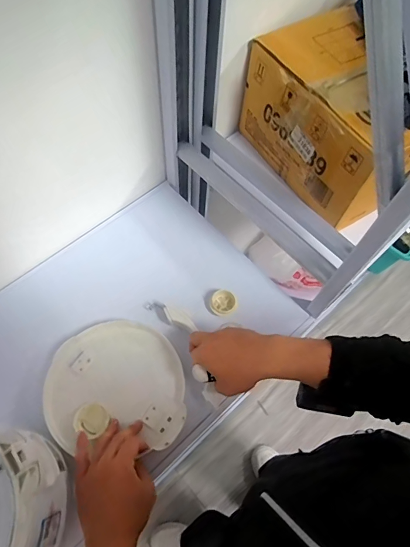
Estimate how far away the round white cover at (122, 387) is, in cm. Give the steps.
Endpoints: (43, 387), (185, 387)
Physical size ≈ 22.0 cm
Size in pixels = 185 - 43 = 142 px
Focal length ≈ 380 px
Depth = focal length * physical size / size in pixels = 380 * 22.0 / 142 = 58.9 cm
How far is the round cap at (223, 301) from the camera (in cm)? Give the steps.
Endpoints: (208, 302), (237, 302)
Physical size ≈ 4.9 cm
Size in pixels = 237 - 208 = 29 px
Depth = focal length * physical size / size in pixels = 380 * 4.9 / 29 = 64.2 cm
